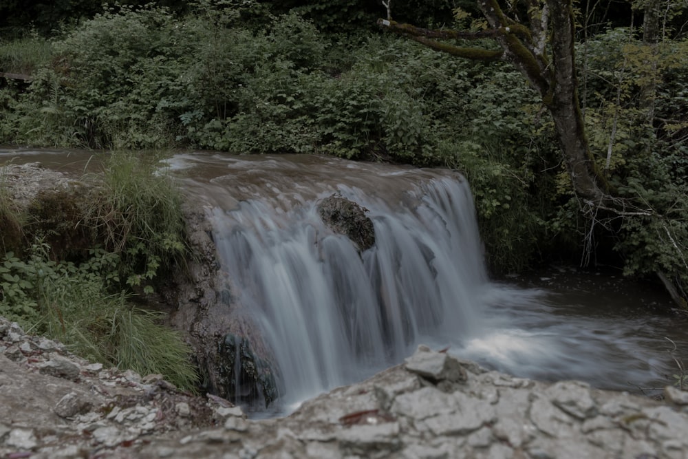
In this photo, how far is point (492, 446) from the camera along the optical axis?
1884 millimetres

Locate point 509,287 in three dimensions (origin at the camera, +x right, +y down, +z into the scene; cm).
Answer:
(233, 82, 716)

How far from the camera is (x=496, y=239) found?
7.38 meters

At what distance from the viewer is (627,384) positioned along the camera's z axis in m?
4.81

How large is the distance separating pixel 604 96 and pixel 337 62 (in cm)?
552

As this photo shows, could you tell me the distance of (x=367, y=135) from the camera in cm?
816

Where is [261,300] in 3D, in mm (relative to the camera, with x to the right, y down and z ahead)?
(-717, 618, 4441)

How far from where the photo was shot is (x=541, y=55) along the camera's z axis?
6.10m

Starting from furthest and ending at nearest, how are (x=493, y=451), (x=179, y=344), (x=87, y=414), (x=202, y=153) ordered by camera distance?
(x=202, y=153), (x=179, y=344), (x=87, y=414), (x=493, y=451)

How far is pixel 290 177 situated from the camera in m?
6.39

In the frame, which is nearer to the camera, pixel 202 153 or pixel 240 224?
pixel 240 224

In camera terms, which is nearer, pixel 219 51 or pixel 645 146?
pixel 645 146

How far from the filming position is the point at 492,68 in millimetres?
9680

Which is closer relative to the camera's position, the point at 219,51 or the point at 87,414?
the point at 87,414

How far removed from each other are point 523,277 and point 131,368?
5.75 m

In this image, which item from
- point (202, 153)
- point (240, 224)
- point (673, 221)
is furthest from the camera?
point (202, 153)

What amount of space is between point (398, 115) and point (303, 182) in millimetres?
2373

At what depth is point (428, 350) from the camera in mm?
2434

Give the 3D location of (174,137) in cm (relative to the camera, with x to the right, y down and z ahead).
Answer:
(-295, -160, 886)

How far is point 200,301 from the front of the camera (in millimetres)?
4234

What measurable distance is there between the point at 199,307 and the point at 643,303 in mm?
5759

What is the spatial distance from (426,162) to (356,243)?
9.58 ft

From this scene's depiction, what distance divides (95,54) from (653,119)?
9.66 m
